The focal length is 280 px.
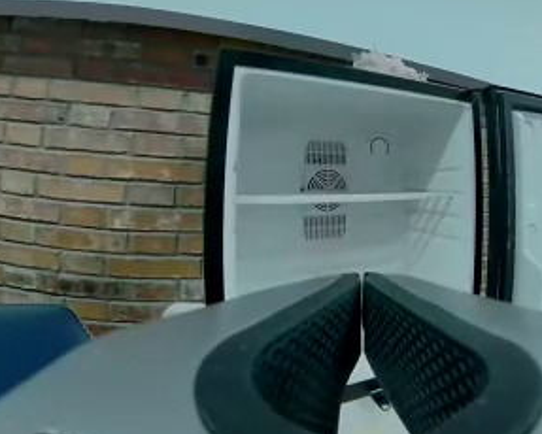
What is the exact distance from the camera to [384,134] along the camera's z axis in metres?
0.581

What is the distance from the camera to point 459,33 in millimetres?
693

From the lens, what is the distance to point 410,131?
0.531 m

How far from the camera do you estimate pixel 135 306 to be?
782 millimetres

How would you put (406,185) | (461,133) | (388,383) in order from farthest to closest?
(406,185)
(461,133)
(388,383)

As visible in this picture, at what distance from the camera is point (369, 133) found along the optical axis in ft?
1.888

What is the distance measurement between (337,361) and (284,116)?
48.5 cm

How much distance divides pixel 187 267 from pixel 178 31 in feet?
2.043

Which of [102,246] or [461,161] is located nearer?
[461,161]

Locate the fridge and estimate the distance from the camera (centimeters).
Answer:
(318,166), 57.3 centimeters

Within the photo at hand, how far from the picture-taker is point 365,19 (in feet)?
2.081

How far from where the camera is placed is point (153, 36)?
26.63 inches

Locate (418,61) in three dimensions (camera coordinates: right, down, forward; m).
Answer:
(0.430, -0.458, 0.684)

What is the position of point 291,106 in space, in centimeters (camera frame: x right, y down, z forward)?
(2.9, -18.0, 45.0)

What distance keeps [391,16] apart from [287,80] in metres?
0.605

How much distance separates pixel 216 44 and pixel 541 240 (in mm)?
894

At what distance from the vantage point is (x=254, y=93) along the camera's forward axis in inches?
14.75

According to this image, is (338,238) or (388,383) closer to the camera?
(388,383)

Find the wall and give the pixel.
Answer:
[14,153]
